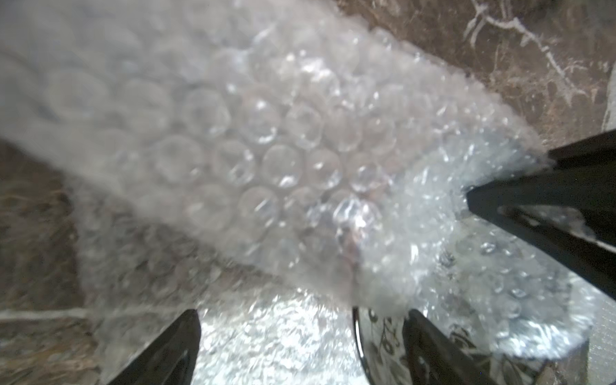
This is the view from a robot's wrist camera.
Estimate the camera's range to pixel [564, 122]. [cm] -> 23.5 cm.
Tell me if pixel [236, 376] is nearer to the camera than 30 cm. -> yes
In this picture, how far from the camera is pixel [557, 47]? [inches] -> 8.5 in from the camera.
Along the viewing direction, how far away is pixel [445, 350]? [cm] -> About 7.3 cm.
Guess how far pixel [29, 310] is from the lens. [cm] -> Around 8.4 cm.
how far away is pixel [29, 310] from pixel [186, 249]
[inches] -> They're about 2.2 in apart.
